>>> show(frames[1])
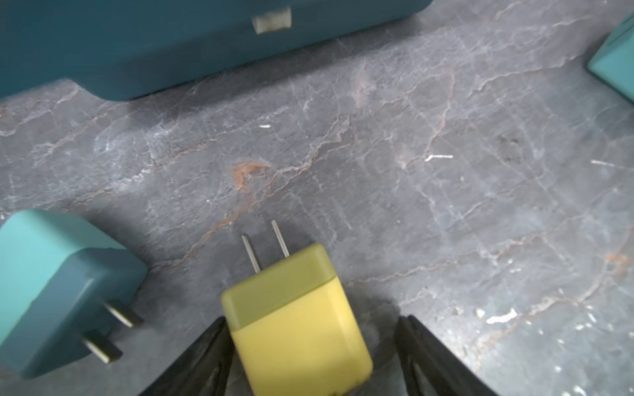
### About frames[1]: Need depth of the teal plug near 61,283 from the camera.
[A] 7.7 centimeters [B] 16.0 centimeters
[A]

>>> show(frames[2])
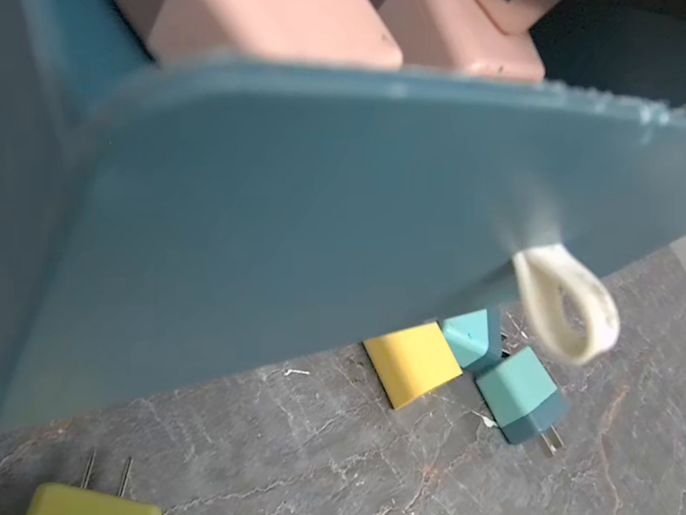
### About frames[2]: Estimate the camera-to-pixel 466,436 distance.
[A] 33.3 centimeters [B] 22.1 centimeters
[A]

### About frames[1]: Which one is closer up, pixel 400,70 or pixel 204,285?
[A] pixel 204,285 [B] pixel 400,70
[A]

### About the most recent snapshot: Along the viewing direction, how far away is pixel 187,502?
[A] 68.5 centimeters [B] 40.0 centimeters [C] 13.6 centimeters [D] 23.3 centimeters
[D]

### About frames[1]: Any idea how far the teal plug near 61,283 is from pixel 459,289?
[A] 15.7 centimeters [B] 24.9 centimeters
[A]

